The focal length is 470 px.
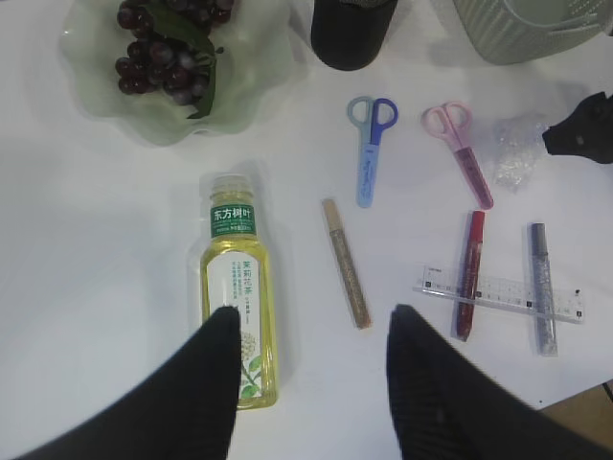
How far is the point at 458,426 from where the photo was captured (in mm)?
70

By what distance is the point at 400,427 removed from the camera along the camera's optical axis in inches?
4.23

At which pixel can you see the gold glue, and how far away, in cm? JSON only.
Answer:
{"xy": [345, 264], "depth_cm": 45.5}

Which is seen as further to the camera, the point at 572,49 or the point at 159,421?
the point at 572,49

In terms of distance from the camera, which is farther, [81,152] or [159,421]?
[81,152]

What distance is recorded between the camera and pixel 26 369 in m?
0.426

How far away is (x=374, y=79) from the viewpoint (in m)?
0.516

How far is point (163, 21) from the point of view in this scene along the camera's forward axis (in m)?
0.414

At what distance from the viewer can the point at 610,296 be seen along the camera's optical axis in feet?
1.563

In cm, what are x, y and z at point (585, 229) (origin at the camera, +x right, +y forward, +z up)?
(28.8, 49.1, -1.6)

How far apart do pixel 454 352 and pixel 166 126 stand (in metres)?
0.442

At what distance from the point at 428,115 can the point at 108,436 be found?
487mm

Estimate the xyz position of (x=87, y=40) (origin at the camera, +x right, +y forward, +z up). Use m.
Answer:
(-0.211, 0.457, 0.166)

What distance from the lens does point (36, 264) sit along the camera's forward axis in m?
0.447

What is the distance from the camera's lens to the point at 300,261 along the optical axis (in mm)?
464

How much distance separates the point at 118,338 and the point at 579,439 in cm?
43.5

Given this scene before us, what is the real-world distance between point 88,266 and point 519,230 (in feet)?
1.403

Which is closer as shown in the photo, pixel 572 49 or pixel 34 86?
pixel 34 86
